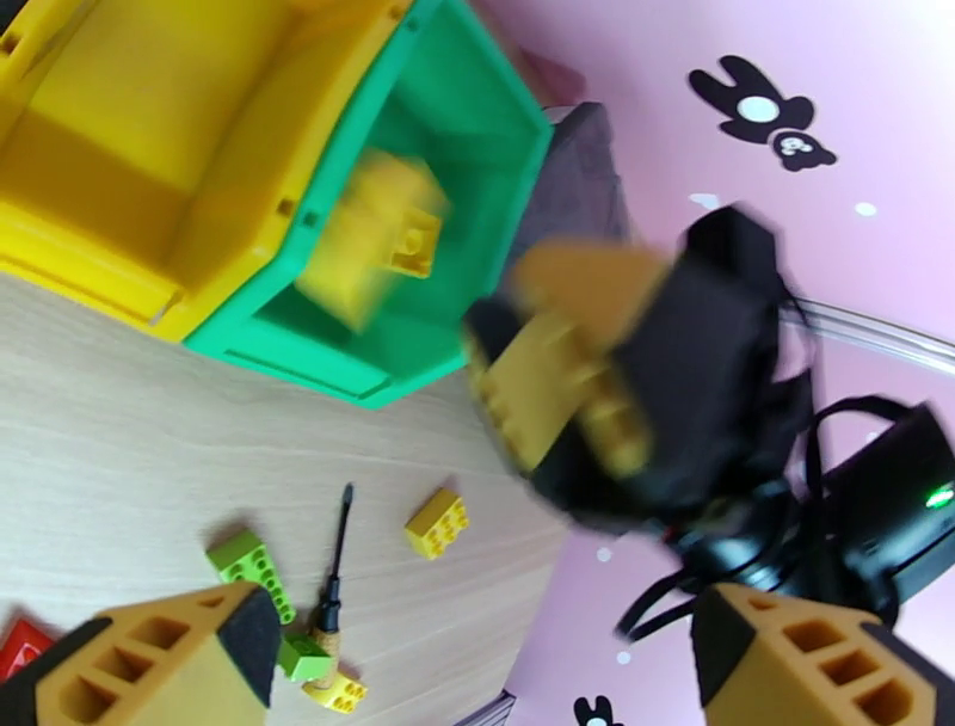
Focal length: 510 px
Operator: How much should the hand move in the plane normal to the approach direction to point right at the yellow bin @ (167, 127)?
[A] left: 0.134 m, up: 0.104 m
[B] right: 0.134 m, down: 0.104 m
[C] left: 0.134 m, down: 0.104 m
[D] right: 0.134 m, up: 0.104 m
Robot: A
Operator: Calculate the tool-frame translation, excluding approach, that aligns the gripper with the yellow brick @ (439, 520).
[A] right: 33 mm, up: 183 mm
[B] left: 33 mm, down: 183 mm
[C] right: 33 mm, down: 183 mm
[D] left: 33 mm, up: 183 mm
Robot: B
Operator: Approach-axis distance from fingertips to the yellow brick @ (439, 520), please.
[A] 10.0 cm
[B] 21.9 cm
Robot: B
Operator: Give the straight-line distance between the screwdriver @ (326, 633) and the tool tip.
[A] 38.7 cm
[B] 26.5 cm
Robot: B
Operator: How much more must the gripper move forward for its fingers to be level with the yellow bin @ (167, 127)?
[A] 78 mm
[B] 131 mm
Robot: B
